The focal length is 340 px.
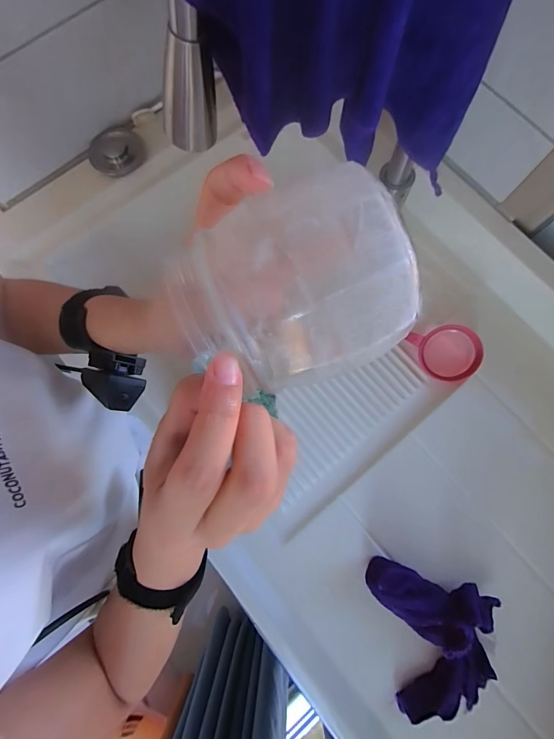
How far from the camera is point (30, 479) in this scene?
215 mm

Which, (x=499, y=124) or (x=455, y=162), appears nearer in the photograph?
(x=499, y=124)

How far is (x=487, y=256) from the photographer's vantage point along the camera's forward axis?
48.2 centimetres

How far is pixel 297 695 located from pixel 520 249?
139.3 centimetres

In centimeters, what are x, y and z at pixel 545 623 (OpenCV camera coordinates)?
(34.1, 32.2, 42.3)

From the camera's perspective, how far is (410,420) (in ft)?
1.54

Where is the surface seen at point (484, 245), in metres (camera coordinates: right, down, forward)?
(0.296, -0.178, 0.478)

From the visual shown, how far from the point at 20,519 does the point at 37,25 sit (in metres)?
0.54

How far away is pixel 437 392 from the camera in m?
0.47

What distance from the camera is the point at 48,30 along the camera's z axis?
0.40 m

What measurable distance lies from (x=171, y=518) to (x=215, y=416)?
4.6 centimetres

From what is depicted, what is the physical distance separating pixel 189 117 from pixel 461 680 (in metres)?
0.65

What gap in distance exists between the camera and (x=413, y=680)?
394 mm

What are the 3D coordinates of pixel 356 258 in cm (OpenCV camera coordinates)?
(2.6, -3.6, 11.0)

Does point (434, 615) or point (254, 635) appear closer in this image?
point (434, 615)

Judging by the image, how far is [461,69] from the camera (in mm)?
282

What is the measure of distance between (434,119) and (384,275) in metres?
0.31

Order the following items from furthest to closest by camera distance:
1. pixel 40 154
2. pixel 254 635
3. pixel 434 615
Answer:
pixel 254 635 → pixel 40 154 → pixel 434 615

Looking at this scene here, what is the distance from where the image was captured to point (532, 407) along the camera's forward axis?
0.52 m

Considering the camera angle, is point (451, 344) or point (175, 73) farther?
point (451, 344)

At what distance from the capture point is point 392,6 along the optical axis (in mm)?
239

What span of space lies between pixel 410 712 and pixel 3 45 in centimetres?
89.3

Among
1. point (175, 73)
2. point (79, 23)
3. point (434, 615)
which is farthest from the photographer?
point (79, 23)
